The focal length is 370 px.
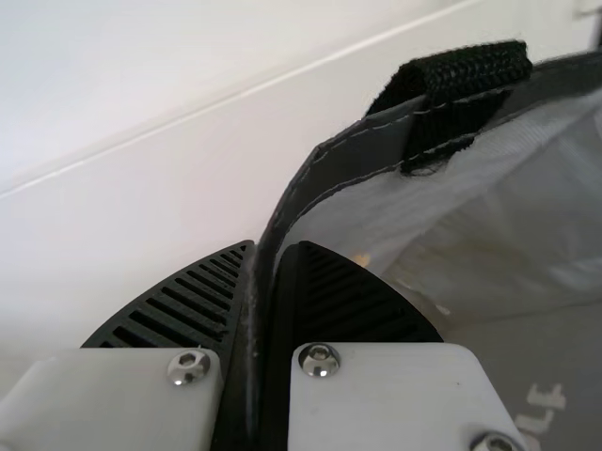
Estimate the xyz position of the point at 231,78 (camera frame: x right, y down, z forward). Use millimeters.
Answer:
(-68, -139, 359)

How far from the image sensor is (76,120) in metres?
0.38

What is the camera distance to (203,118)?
381 mm

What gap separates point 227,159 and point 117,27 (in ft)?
0.52

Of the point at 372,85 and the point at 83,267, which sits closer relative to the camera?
the point at 372,85

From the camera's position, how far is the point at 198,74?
0.35 m

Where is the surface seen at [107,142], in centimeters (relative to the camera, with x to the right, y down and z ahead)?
(-20.9, -8.4, 39.3)

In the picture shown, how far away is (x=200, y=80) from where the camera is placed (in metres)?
0.36

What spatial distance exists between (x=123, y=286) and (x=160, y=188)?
193mm

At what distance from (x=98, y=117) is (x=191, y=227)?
16.3 centimetres

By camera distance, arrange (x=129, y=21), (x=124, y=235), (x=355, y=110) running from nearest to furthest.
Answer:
(x=129, y=21)
(x=355, y=110)
(x=124, y=235)

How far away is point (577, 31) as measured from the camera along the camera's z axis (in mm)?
358

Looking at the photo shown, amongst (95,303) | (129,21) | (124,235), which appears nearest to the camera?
(129,21)

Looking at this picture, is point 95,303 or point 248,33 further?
point 95,303

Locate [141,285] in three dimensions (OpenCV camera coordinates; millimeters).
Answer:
(-237, 97, 543)

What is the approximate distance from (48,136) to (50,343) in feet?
1.39

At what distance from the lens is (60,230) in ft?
1.52

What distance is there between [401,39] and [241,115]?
17.2 cm

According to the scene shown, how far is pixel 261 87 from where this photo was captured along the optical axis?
36.4 centimetres

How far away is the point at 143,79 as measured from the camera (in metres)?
0.35

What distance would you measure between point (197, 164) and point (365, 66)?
20.7 cm

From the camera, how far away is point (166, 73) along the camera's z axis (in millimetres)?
352

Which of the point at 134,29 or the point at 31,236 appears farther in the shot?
the point at 31,236
